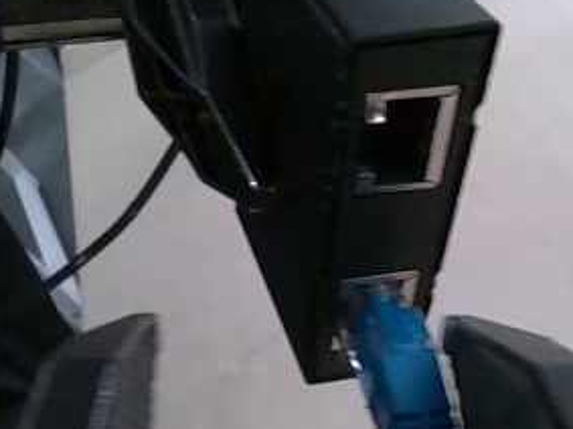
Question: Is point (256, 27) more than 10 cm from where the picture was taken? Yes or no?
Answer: yes

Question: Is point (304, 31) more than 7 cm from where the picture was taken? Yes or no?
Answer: yes

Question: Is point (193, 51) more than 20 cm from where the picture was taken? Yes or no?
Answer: no

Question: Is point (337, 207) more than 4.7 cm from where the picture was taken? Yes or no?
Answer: yes

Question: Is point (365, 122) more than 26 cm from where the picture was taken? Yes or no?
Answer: no

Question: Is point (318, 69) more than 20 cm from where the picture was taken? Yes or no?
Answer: no

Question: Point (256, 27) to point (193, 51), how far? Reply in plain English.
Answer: roughly 1.0 cm

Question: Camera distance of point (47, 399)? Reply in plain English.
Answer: Looks like 7.0 cm.

